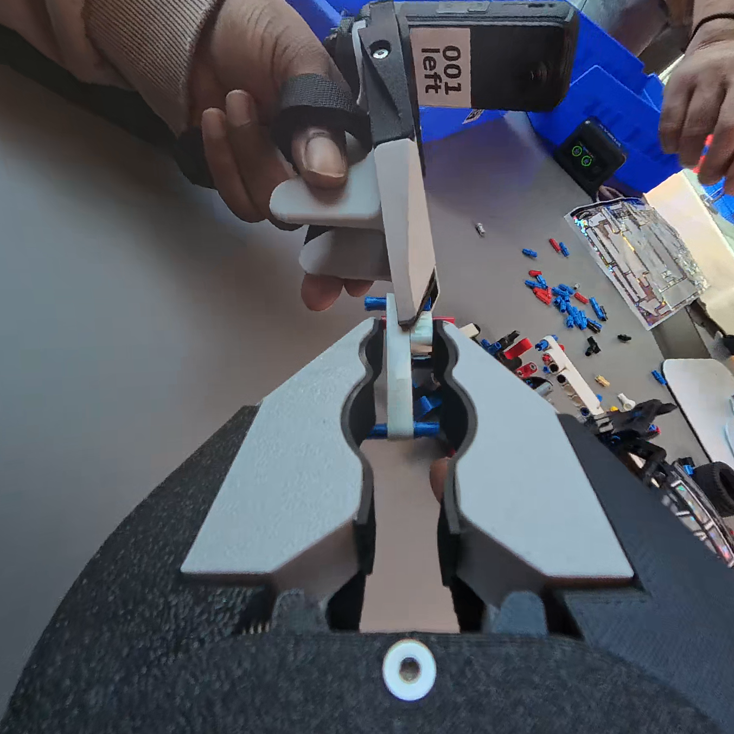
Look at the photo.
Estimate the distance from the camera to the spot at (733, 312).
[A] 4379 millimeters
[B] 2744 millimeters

[B]

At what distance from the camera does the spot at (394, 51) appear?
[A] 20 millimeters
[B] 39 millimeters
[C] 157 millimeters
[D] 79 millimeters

[C]

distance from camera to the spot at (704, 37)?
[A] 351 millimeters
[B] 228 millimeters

[A]

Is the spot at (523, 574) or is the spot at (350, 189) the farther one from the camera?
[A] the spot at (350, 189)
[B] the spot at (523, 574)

[A]

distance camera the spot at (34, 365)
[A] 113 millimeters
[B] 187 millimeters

[B]

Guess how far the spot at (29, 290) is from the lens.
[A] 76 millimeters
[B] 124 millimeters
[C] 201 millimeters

[C]

